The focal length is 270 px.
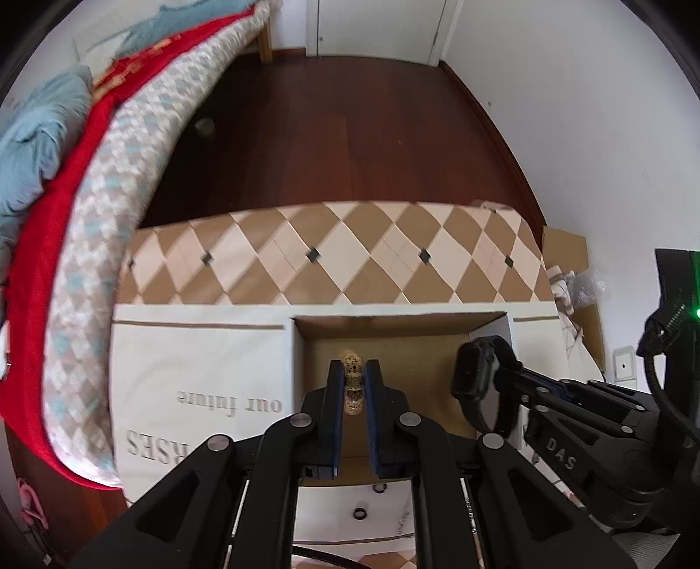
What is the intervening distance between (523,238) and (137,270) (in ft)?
1.685

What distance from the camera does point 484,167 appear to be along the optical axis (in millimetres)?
991

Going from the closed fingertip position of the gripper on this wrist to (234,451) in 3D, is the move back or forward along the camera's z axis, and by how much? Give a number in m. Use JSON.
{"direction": "back", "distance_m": 0.069}

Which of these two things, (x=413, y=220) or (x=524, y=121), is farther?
(x=524, y=121)

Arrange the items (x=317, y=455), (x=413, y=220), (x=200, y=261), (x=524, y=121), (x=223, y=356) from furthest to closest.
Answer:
(x=524, y=121)
(x=413, y=220)
(x=200, y=261)
(x=223, y=356)
(x=317, y=455)

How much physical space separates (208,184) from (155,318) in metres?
0.808

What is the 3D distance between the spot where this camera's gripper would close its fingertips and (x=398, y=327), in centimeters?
9.6

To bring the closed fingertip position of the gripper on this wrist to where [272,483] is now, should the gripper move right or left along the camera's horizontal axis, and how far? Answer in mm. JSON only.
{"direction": "left", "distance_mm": 18}

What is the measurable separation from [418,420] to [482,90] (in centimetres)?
165.2

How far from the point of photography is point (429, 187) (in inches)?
35.59

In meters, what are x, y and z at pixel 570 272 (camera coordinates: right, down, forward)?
(0.642, -0.071, 0.594)

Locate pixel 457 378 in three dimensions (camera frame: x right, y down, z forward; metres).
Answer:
(0.069, 0.054, 0.161)

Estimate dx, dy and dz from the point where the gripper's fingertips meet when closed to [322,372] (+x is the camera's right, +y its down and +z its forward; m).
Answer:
(-0.027, 0.034, 0.106)

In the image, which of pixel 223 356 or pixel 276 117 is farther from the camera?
pixel 276 117

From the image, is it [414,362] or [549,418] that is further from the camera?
[414,362]

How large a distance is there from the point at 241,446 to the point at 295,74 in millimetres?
1759

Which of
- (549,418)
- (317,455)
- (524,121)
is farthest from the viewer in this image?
(524,121)

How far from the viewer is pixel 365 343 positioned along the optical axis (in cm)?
25.0

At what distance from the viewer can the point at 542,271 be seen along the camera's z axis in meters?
0.300

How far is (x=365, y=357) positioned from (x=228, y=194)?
2.755 ft

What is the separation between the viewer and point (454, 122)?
108.7 centimetres

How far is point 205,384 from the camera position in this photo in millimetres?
224

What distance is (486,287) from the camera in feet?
0.930

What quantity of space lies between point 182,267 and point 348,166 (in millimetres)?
800

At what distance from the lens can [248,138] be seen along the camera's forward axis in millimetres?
922

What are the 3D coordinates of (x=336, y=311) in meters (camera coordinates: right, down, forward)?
(-0.015, 0.014, 0.259)

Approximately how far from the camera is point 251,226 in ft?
0.923
